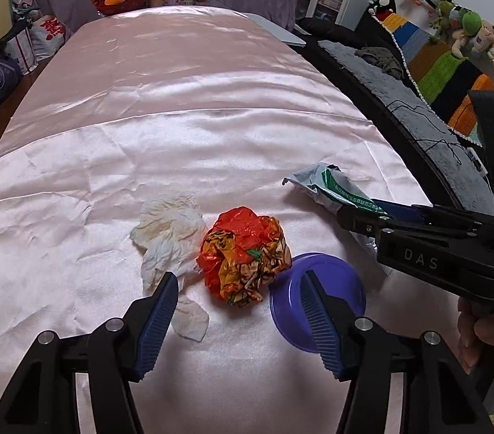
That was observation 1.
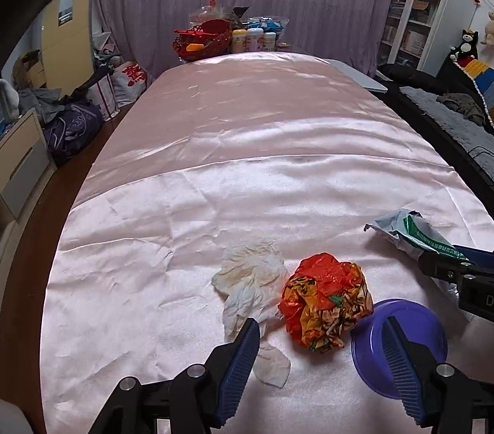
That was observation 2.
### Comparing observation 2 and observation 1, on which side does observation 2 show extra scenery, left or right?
left

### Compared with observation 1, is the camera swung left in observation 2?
yes

